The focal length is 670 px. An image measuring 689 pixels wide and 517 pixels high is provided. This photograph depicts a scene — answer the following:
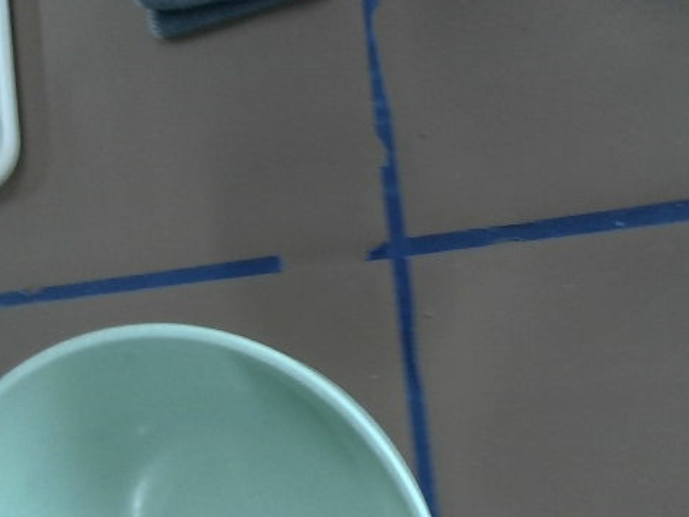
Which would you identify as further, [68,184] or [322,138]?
[68,184]

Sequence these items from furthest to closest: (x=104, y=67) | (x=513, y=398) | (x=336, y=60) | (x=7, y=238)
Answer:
(x=7, y=238), (x=104, y=67), (x=336, y=60), (x=513, y=398)

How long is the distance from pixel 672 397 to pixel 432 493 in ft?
0.428

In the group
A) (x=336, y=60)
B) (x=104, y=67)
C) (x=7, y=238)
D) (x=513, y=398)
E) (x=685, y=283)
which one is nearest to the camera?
(x=685, y=283)

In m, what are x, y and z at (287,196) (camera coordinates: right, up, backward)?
(-0.033, 0.036, -0.388)

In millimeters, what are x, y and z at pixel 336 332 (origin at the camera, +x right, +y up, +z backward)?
(-4, -41, -375)

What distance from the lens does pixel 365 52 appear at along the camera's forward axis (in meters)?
0.369

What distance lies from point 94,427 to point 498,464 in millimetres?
212

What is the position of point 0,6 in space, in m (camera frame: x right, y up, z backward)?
(-0.236, 0.173, -0.476)

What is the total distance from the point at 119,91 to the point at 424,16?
20.6 cm

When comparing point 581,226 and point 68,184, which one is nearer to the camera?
point 581,226

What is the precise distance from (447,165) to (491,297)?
7.3cm

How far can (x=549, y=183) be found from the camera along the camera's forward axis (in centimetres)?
32.8

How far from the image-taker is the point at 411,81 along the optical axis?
35.8cm

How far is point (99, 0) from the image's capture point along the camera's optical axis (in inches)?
17.61

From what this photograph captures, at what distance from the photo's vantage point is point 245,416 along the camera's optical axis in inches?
7.62

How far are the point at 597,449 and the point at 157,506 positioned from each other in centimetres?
21.1

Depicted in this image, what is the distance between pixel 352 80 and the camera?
0.373 metres

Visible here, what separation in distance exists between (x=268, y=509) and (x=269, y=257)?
213mm

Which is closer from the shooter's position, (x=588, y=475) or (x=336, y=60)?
(x=588, y=475)

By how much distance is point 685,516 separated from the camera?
0.975ft

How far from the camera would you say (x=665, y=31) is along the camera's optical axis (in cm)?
30.7

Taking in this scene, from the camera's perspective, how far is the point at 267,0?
39.0 cm
